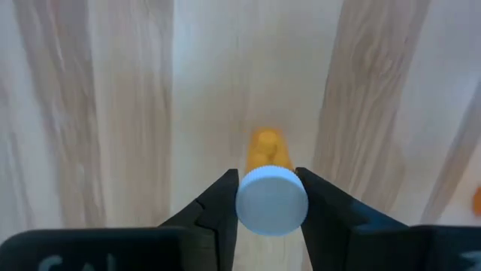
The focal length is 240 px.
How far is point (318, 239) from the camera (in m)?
0.078
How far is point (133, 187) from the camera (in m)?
0.157
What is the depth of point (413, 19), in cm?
12.9
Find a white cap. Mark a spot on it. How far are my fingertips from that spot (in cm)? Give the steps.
Where the fingertips would meet: pixel (265, 180), depth ≈ 11.0 cm
White cap: pixel (271, 198), depth ≈ 8.2 cm
Ahead = object depth - fingertip depth = 8.2 - 11.0 = -2.8 cm
Right of the fingertips ≈ 0.0 cm
Down from the fingertips ≈ 0.1 cm
Total distance = sqrt(ahead^2 + right^2 + down^2) = sqrt((-2.8)^2 + 0.0^2 + 0.1^2) = 2.8 cm
